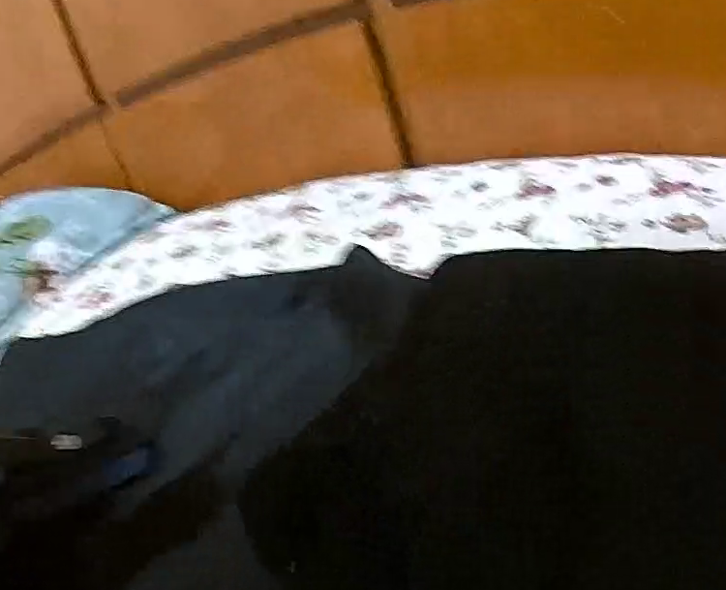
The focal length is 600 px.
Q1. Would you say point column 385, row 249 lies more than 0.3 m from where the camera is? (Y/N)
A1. Y

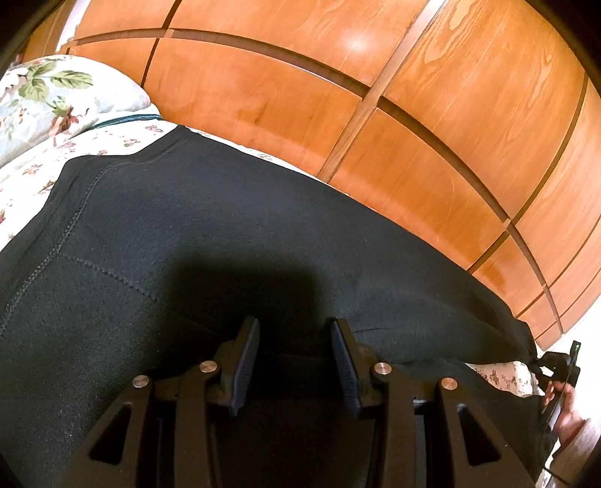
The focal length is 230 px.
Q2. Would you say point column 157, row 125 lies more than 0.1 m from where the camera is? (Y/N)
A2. Y

